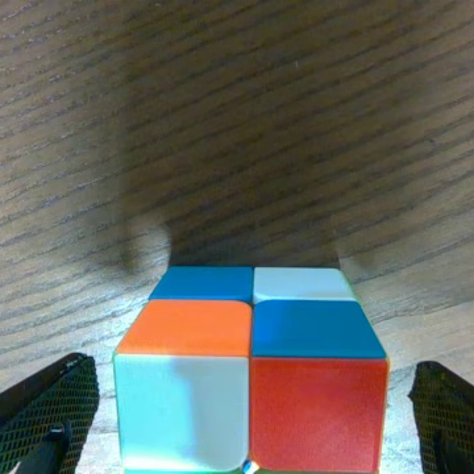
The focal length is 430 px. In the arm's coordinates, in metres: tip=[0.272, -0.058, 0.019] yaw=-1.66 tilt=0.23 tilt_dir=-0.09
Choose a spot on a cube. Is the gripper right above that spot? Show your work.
Cube: pixel (249, 375)
Where the gripper would land: (250, 392)
Gap right in the picture: about 0.000 m
Gap up in the picture: about 0.015 m
Picture right, in the arm's axes = (cos(yaw), sin(yaw)) = (cos(-1.66), sin(-1.66)) = (-0.089, -0.996)
Picture up, in the arm's axes = (-sin(yaw), cos(yaw)) = (0.996, -0.089)
Move = gap right * picture right + gap up * picture up = 0.000 * (-0.089, -0.996) + 0.015 * (0.996, -0.089) = (0.015, -0.001) m
Target = tip + move = (0.272, -0.058) + (0.015, -0.001) = (0.287, -0.059) m
Length of the move = sqrt(0.015^2 + (-0.001)^2) = 0.015 m
Lined up (within 0.02 m)? 0.015 < 0.02, so yes
